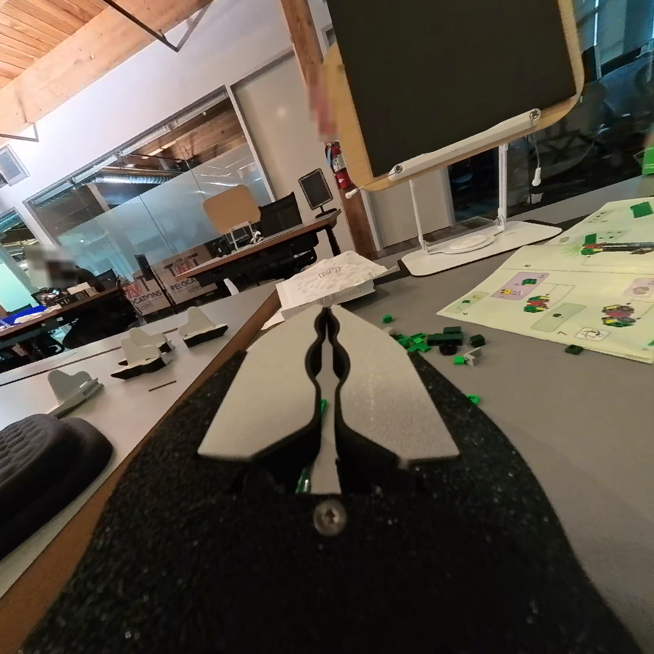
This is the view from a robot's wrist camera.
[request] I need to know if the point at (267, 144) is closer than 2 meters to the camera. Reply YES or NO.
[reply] NO
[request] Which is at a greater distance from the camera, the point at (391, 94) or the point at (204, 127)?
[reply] Looks like the point at (204, 127).
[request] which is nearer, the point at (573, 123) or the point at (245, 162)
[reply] The point at (573, 123) is closer to the camera.
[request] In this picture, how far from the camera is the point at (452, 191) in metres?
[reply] It's 3.6 meters away.
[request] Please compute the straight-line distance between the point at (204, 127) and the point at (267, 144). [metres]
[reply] Around 0.8 meters, point to point.
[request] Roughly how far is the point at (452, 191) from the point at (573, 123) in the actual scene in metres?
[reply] The distance is about 1.2 meters.
